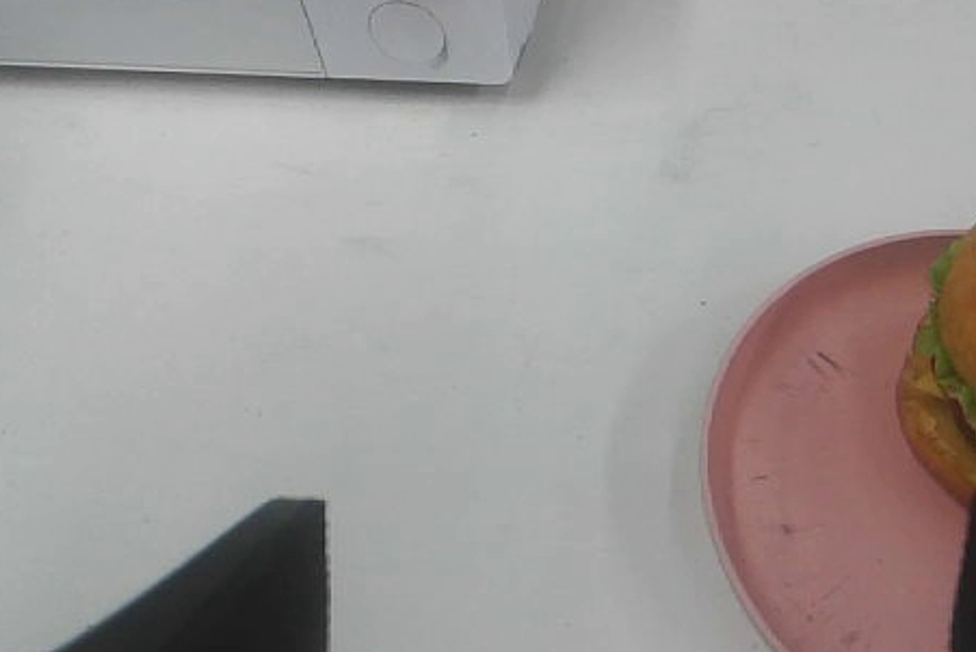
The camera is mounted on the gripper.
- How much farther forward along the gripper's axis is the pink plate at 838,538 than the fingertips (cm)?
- Roughly 22.4 centimetres ahead of the tips.
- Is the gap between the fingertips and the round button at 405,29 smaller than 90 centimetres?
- yes
